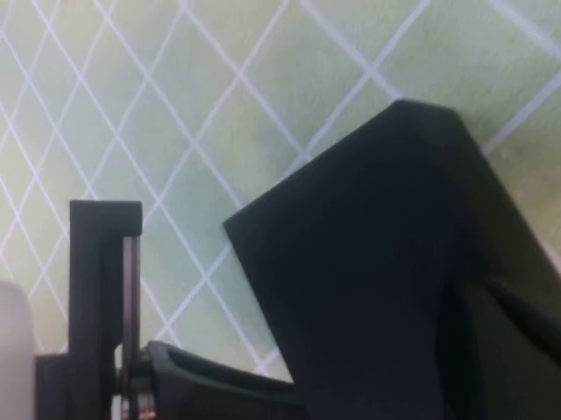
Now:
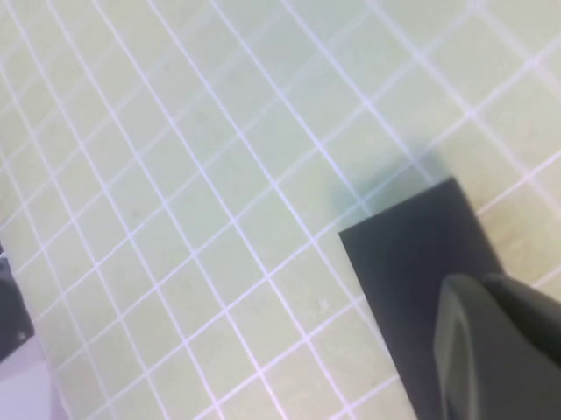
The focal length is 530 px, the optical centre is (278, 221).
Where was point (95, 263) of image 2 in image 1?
[40, 270]
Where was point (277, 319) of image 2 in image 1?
[224, 337]
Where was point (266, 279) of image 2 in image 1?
[204, 281]
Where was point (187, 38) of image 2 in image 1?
out of view
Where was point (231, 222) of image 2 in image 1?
[155, 205]
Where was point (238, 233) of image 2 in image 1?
[165, 219]
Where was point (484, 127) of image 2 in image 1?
out of view
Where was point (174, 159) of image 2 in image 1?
[83, 127]
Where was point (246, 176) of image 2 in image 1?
[160, 137]
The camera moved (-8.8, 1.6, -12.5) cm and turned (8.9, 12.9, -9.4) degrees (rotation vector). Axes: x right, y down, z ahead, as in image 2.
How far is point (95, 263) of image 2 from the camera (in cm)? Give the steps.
Match in image 1: (40, 270)
Lens distortion: small
Without the rotation = (40, 270) rotated by (-8.9, -12.9, 9.4) degrees = (-144, 311)
Disparity in x = -144 - 95 = -239 px
Pixels from centre = -144 - 278 = -422 px
Depth = (focal length * move right - pixels from centre * move ahead) / disparity = (530 * (-8.8) - (-422) * (-12.5)) / (-239) = (-4664 - 5275) / (-239) = -9939 / (-239) = 41.6 cm
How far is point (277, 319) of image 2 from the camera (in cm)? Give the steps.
Match in image 1: (224, 337)
Lens distortion: small
Without the rotation = (224, 337) rotated by (-8.9, -12.9, 9.4) degrees = (65, 414)
Disparity in x = 65 - 277 = -212 px
Pixels from centre = 65 - 278 = -213 px
Depth = (focal length * move right - pixels from centre * move ahead) / disparity = (530 * (-8.8) - (-213) * (-12.5)) / (-212) = (-4664 - 2662.5) / (-212) = -7326.5 / (-212) = 34.6 cm
